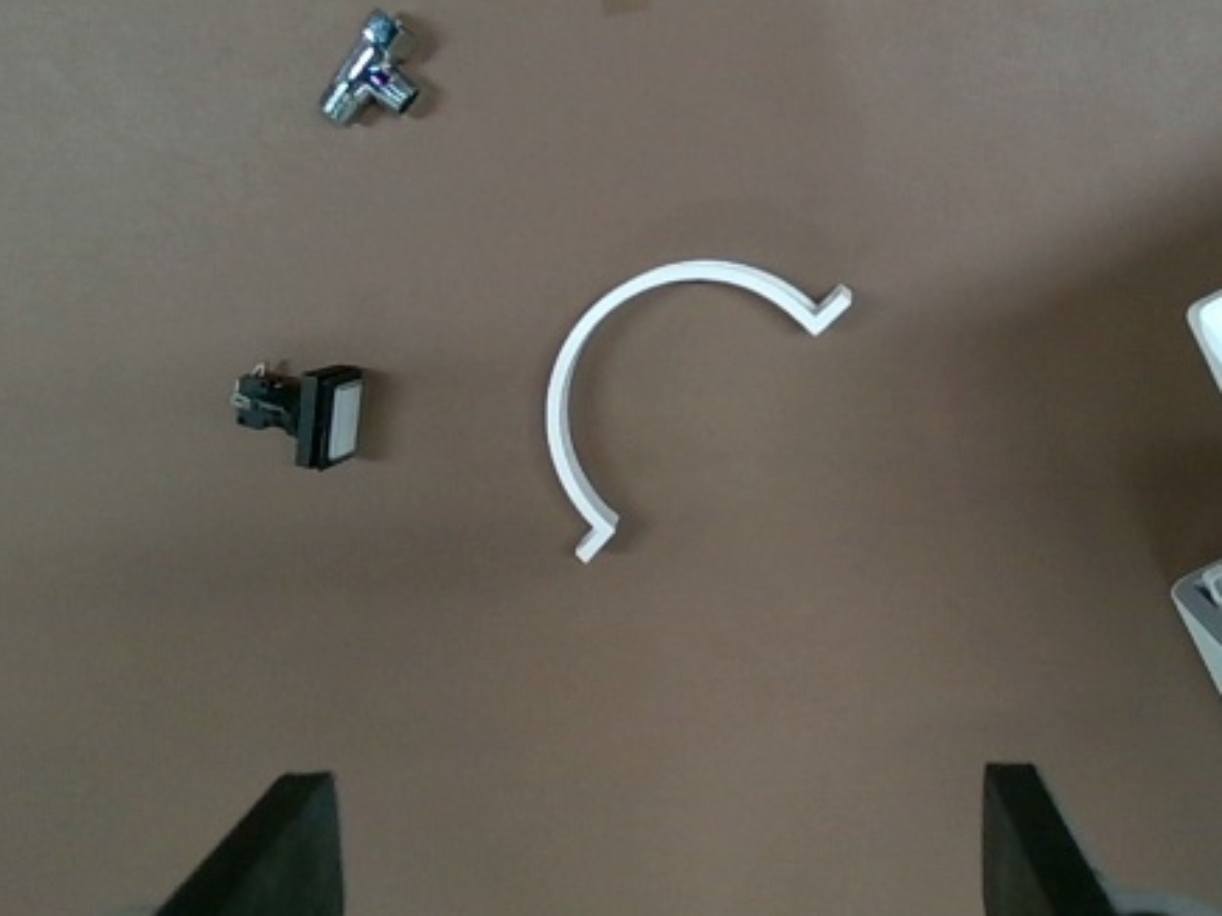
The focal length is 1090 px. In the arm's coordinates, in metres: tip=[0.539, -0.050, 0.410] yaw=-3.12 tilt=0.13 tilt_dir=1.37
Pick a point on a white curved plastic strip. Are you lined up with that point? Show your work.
White curved plastic strip: pixel (813, 316)
Going straight down, the gripper lands at: (738, 328)
Gap right in the picture ≈ 0.038 m
Gap up in the picture ≈ 0.008 m
Picture right, in the arm's axes = (cos(yaw), sin(yaw)) = (cos(-3.12), sin(-3.12)) = (-1.000, -0.022)
Picture up, in the arm's axes = (-sin(yaw), cos(yaw)) = (0.022, -1.000)
Move = gap right × picture right + gap up × picture up = 0.038 × (-1.000, -0.022) + 0.008 × (0.022, -1.000) = (-0.038, -0.009) m
Target = tip + move = (0.539, -0.050) + (-0.038, -0.009) = (0.501, -0.059) m
Length of the move = √((-0.038)² + (-0.009)²) = 0.039 m
Lined up (within 0.02 m)? 0.039 ≥ 0.02, so no
